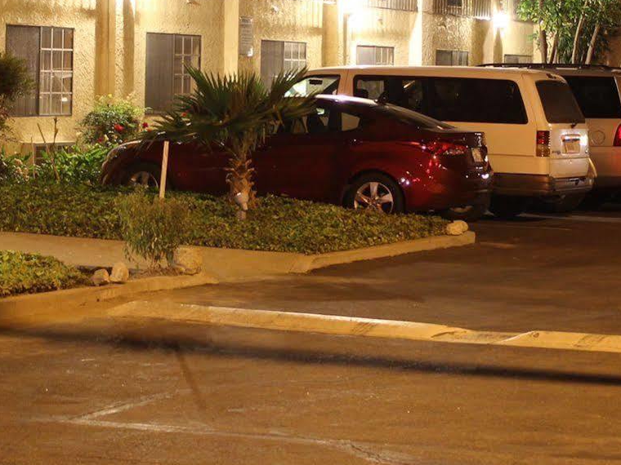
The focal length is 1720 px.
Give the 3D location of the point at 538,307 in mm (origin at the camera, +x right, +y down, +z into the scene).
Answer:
(1921, 634, 14680)

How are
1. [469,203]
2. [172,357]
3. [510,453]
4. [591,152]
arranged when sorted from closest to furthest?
[510,453] < [172,357] < [469,203] < [591,152]

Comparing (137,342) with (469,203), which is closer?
(137,342)

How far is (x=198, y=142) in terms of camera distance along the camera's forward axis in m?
19.9

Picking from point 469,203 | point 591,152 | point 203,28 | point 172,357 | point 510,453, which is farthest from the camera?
point 203,28

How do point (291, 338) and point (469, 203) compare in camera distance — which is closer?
point (291, 338)

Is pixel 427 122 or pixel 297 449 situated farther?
pixel 427 122

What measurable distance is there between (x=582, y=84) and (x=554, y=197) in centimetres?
274

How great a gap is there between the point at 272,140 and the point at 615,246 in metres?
4.24

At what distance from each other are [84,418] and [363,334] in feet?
13.0

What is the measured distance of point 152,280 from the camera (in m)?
15.3

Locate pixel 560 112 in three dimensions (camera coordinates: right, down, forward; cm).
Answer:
(323, -155, 2229)

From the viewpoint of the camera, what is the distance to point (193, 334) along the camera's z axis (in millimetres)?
13061

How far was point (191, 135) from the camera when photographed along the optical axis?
1918 cm

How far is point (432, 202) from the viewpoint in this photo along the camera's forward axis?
788 inches

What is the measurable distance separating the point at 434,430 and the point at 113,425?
1.75 meters

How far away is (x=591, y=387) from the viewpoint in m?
11.0

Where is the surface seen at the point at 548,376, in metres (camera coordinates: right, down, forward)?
(1.56, 0.94, 11.44)

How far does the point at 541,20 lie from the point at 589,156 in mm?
15917

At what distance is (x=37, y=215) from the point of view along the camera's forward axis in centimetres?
1860

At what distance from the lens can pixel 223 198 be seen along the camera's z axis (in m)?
19.6

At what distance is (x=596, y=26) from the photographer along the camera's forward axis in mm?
38373

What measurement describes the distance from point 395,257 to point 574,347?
17.8ft
